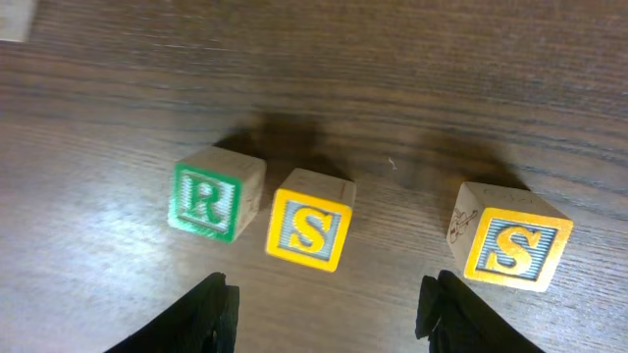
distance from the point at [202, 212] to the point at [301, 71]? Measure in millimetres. I'd say 74 millimetres.
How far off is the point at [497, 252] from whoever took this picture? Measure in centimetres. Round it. About 12 centimetres from the camera.
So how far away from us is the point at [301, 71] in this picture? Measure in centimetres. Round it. 14 centimetres, roughly.
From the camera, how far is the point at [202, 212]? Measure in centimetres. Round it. Somewhere near 13 centimetres.
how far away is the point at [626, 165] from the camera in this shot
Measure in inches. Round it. The camera is 5 inches from the point at [626, 165].
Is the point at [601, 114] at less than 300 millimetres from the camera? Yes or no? Yes
